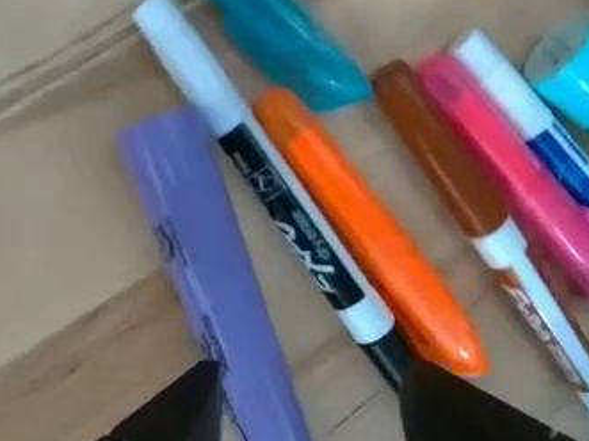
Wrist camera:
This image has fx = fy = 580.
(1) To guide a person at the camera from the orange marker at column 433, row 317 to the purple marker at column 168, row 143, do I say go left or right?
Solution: left
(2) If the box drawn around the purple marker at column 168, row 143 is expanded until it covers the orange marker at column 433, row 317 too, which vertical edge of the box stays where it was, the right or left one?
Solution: left
